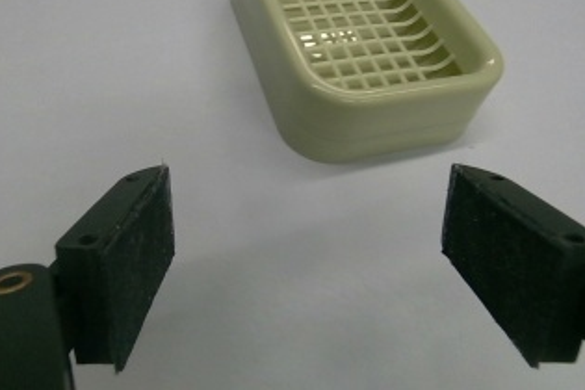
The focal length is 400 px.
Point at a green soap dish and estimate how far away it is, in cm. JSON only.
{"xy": [377, 60], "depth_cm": 16.9}
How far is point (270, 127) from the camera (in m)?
0.165
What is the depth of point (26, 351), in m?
0.050
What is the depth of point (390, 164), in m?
0.161
